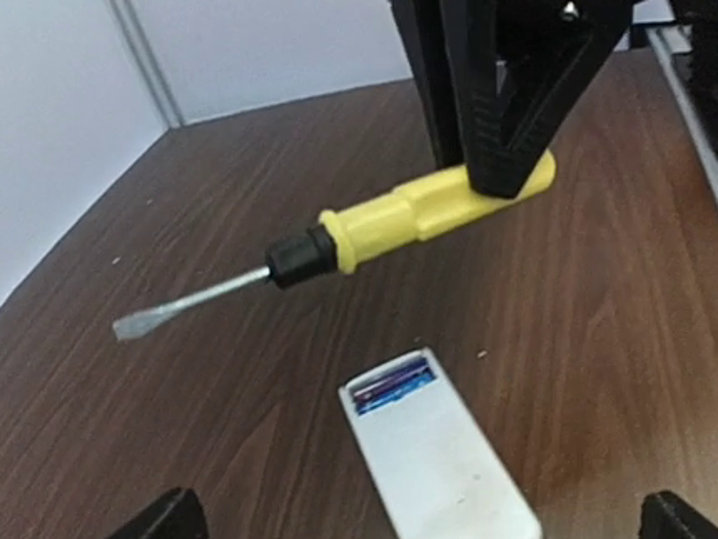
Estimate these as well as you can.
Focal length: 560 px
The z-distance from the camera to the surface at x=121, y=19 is 0.767 m.
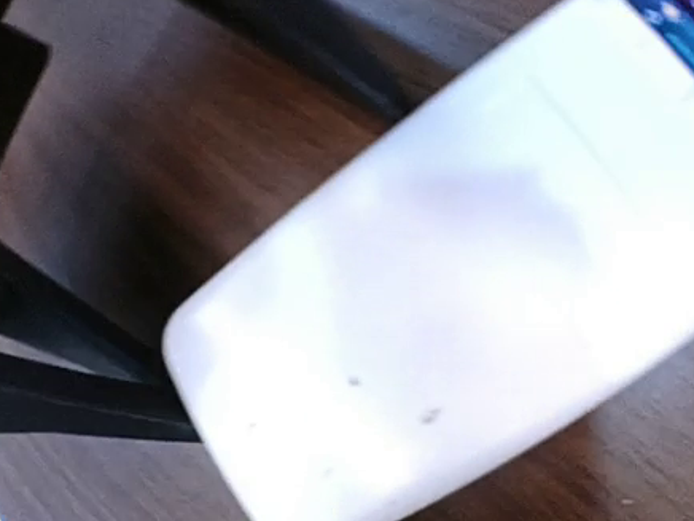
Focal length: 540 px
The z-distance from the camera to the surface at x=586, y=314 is 0.071 m.
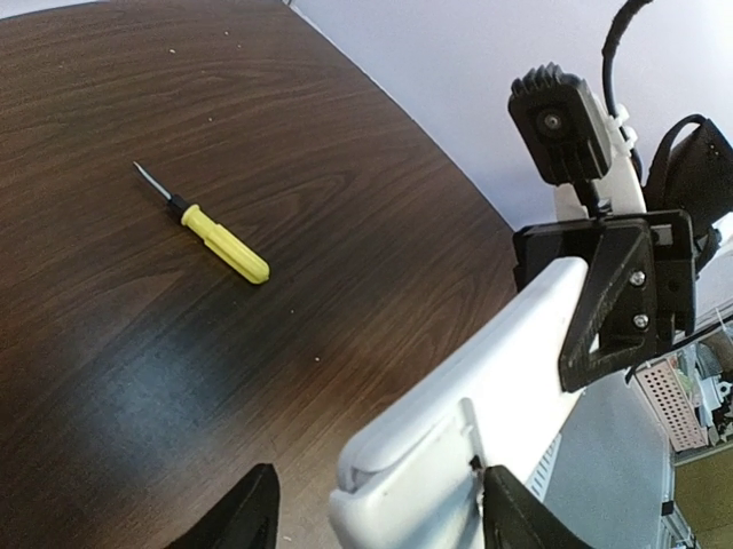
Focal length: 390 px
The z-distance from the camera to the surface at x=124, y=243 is 0.239 m.
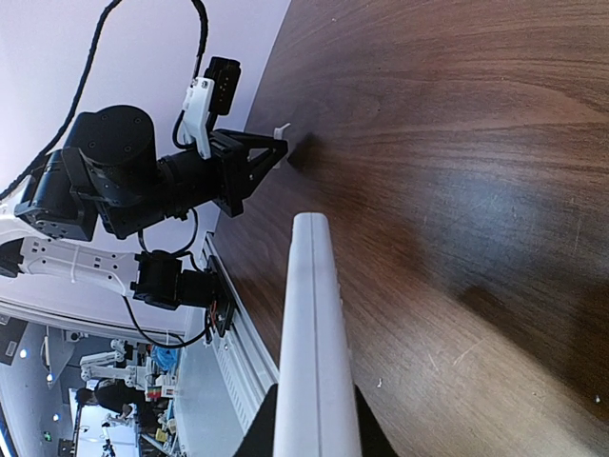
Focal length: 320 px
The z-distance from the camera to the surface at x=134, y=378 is 1.163 m.
